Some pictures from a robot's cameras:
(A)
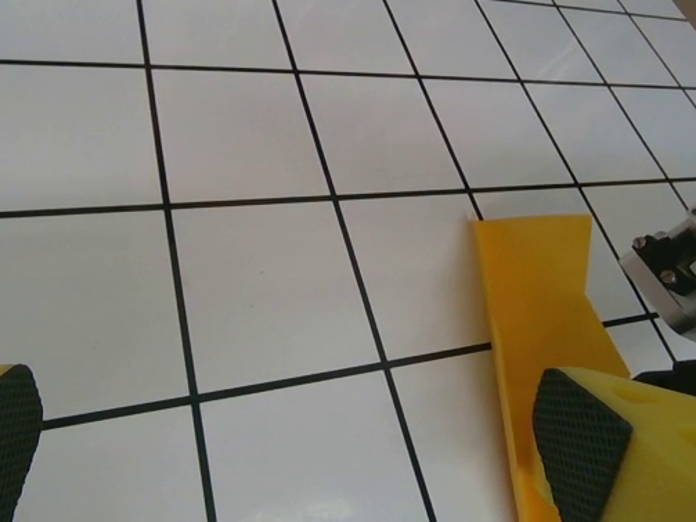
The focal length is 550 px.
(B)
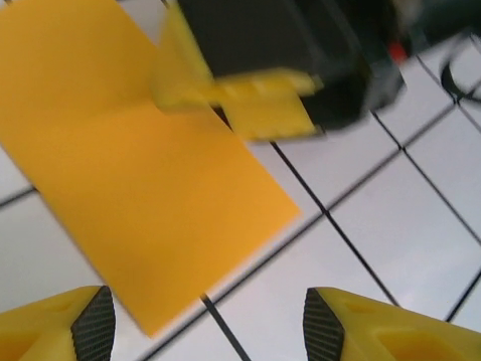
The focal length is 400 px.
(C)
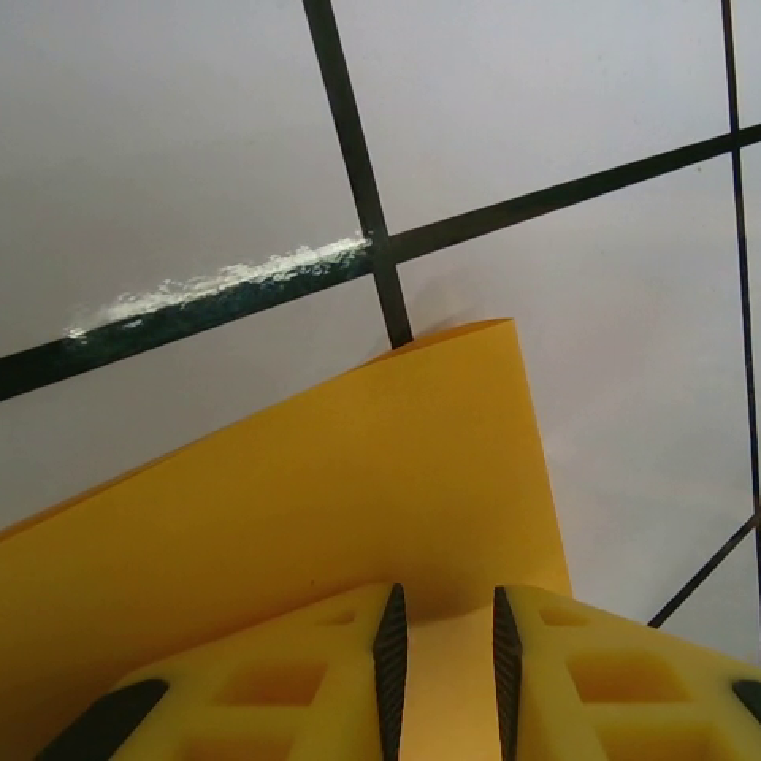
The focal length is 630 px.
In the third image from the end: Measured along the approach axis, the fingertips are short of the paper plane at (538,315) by eighteen centimetres.
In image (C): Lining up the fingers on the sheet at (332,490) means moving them two centimetres left and two centimetres up.
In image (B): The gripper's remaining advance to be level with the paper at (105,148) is twelve centimetres.
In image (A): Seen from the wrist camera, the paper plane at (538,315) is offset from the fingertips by fifteen centimetres right.
